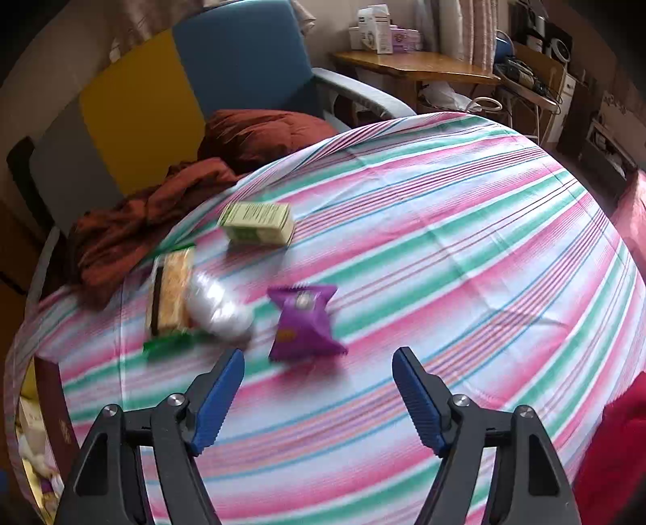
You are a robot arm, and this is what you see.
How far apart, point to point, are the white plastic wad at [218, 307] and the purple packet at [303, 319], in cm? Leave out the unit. 7.2
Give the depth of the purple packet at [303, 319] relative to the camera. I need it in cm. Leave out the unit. 16.5
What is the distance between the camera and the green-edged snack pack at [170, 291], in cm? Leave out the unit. 21.4
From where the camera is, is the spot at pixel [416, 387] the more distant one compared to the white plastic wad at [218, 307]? No
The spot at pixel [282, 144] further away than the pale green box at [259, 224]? Yes
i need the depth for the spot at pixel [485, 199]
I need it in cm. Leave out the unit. 23.7
